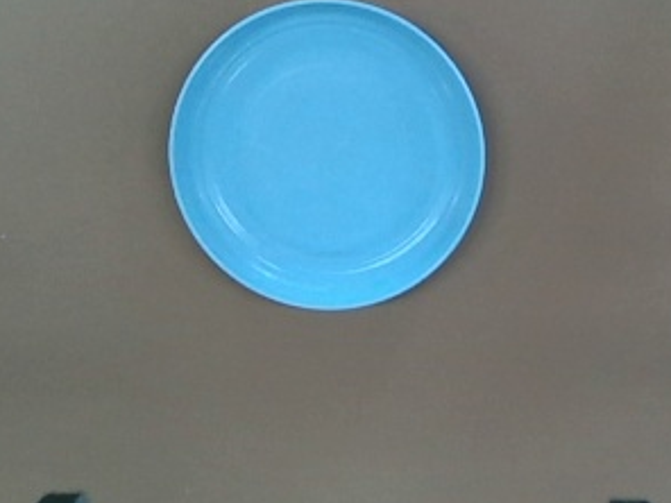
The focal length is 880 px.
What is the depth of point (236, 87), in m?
0.554
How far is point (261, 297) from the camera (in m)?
0.594
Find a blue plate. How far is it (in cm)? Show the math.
Location: (327, 141)
Opposite edges: (215, 42), (438, 265)
Size in pixels = sqrt((438 - 215)^2 + (265 - 42)^2) = 315 px
Actual size: about 19.9 cm
Distance from the camera = focal length * actual size / size in pixels = 880 * 19.9 / 315 = 55.6 cm
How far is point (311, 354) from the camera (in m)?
0.602
